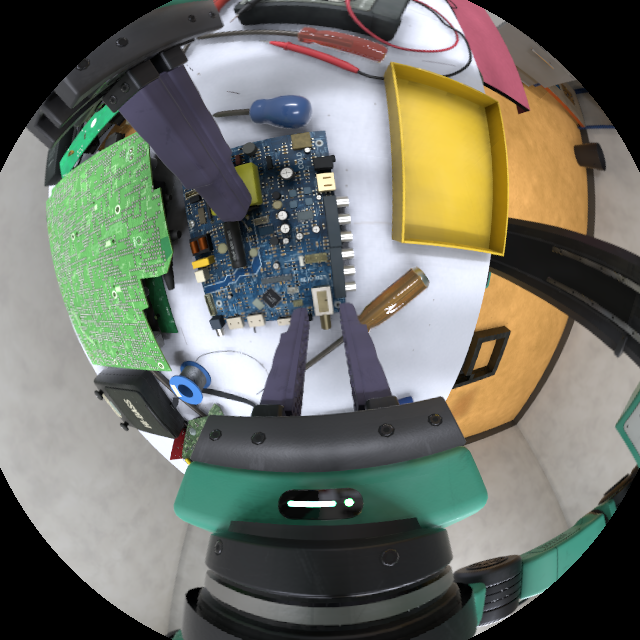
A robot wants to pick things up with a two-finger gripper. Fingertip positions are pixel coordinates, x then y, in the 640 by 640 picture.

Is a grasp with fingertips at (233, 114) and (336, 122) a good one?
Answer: Yes

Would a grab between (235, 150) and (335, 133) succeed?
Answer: No

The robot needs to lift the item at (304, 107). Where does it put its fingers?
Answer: [[234, 127], [332, 112]]

